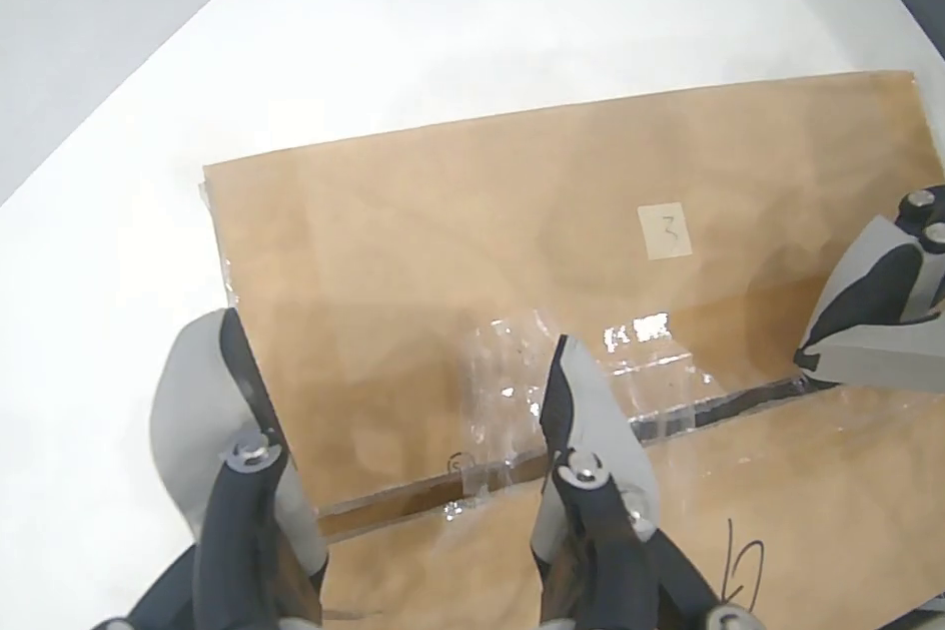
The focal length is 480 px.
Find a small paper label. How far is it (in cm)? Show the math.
Pixel: (665, 227)
Opposite edges: (658, 204), (670, 256)
Apparent size = sqrt((670 - 658)^2 + (256 - 204)^2) = 53 px
Actual size ≈ 2.0 cm
Depth = focal length * actual size / apparent size = 480 * 2.0 / 53 = 18.1 cm
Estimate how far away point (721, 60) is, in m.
0.367
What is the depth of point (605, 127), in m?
0.172
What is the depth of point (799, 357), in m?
0.150
